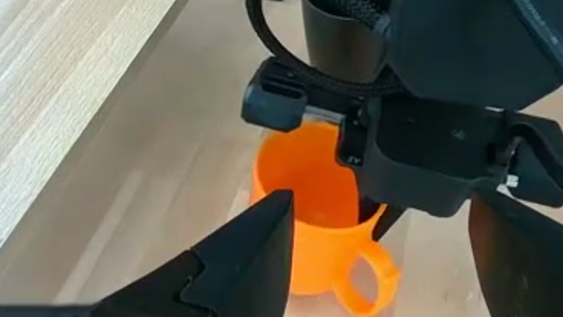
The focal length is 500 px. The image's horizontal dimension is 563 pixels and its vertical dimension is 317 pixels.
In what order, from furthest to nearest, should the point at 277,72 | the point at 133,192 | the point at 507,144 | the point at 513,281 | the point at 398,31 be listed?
the point at 133,192 → the point at 277,72 → the point at 507,144 → the point at 398,31 → the point at 513,281

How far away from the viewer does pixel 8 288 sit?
38.8cm

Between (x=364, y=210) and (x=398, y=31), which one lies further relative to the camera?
(x=364, y=210)

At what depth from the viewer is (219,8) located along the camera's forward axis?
56.3cm

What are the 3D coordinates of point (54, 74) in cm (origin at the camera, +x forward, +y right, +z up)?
(29.9, -13.1, 4.9)

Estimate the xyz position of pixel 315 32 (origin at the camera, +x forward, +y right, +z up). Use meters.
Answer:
(0.367, 0.026, 0.094)

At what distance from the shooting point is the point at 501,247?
8.4cm

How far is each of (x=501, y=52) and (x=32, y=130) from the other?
0.774 feet

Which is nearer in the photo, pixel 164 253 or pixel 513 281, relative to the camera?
pixel 513 281

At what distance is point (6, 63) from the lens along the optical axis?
306 mm

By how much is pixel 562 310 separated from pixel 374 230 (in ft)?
0.800

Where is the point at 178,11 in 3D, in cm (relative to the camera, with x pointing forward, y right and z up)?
(34.2, -7.0, 10.1)

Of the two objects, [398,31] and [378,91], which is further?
[378,91]

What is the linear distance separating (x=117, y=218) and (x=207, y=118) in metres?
0.118

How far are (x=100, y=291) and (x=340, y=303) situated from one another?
0.574 feet

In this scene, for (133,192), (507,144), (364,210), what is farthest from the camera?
(133,192)

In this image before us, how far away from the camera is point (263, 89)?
25.3 centimetres

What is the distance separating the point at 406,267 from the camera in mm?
372

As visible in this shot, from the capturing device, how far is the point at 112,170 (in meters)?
0.442

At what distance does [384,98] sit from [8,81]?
0.706 feet

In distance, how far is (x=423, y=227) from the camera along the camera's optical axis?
38.9cm

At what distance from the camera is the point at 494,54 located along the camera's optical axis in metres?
0.159

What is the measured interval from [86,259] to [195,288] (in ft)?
1.186
